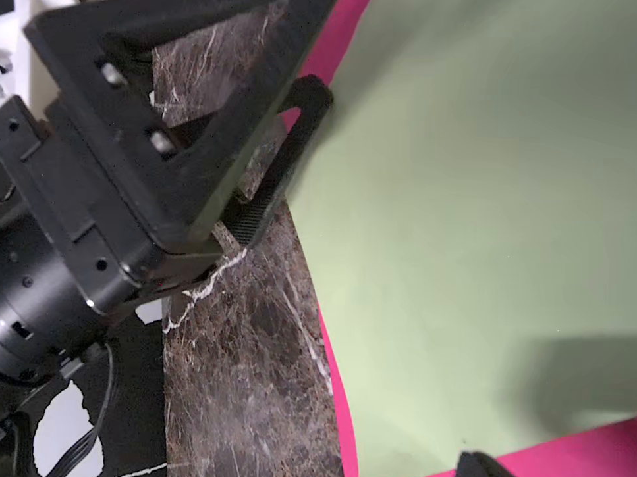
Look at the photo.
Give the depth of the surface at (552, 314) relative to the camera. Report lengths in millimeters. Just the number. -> 126
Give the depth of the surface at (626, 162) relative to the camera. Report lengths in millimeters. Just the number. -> 111
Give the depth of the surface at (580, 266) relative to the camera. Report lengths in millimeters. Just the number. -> 120
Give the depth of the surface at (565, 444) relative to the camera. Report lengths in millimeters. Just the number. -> 126
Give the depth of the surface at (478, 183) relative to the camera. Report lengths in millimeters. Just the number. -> 141
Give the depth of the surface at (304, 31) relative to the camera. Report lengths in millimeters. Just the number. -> 110
